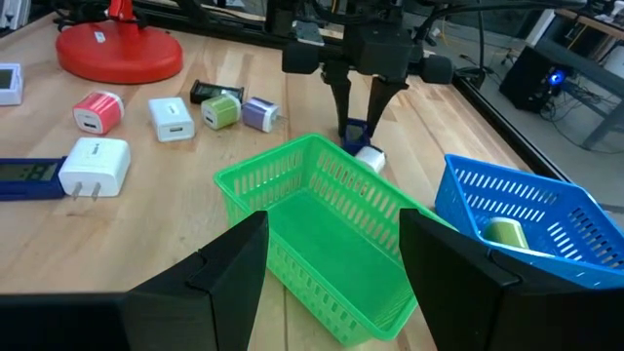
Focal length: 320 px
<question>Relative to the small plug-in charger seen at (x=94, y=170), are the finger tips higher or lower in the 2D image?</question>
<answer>lower</answer>
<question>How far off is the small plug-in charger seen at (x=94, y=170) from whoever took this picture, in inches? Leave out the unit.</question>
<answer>9.5</answer>
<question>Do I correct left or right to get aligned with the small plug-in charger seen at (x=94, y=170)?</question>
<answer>left</answer>
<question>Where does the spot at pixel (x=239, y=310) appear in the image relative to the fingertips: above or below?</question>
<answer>below</answer>
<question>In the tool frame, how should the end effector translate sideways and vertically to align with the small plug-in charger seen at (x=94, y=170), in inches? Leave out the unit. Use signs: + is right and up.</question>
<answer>[-7.0, -1.1]</answer>
